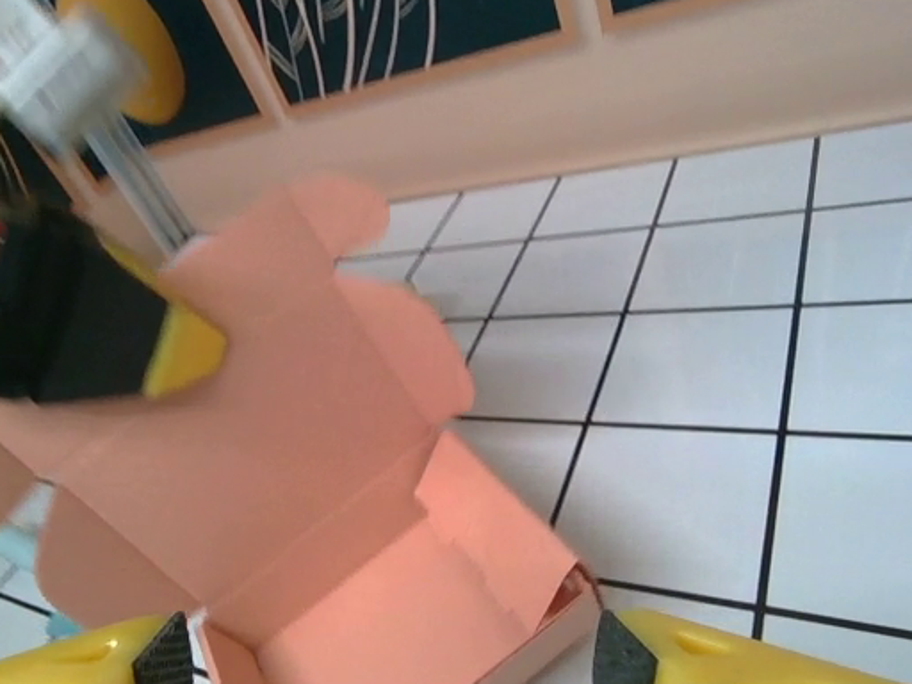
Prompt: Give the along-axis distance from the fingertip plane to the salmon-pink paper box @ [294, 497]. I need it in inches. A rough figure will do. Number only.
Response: 8

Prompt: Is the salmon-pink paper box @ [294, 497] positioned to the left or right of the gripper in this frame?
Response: left

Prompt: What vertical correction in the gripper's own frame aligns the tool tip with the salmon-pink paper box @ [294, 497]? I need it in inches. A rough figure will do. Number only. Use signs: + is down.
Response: 5

